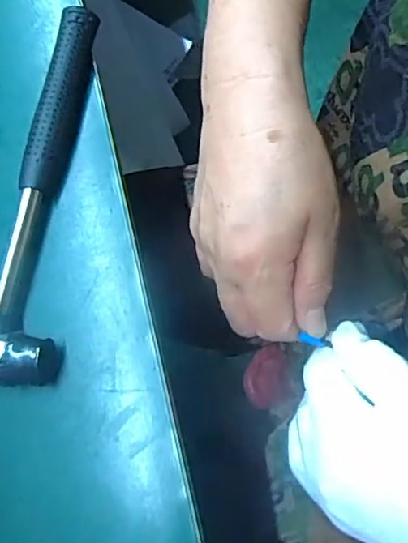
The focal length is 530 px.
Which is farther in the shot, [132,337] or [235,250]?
[132,337]

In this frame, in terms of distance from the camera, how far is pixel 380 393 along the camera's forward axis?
26.9 centimetres

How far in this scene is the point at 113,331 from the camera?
31.3 cm

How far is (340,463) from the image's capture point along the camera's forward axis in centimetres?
27.0

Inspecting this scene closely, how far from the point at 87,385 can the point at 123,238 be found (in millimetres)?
88

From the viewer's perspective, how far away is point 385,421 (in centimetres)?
26.4

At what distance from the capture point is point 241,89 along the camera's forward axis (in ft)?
0.843

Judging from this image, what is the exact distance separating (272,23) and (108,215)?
148mm

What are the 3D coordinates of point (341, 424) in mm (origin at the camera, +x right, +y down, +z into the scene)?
(70, 77, 275)

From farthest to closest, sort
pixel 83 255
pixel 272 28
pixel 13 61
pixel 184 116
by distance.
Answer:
1. pixel 184 116
2. pixel 13 61
3. pixel 83 255
4. pixel 272 28

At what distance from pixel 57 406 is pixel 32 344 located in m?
0.041

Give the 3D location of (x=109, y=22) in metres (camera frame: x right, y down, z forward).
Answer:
(-0.159, -0.420, 0.873)

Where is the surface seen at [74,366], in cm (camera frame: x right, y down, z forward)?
(-7.4, 5.4, 31.2)

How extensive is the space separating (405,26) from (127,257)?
0.192 metres

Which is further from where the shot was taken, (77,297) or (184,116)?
(184,116)

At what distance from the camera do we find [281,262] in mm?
261

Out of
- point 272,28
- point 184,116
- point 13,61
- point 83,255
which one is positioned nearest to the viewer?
point 272,28

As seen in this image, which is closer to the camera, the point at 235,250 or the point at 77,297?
the point at 235,250

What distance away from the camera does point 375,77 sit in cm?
24.2

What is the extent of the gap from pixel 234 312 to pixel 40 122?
16.7cm

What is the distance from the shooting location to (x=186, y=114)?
886mm

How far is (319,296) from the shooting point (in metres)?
0.279
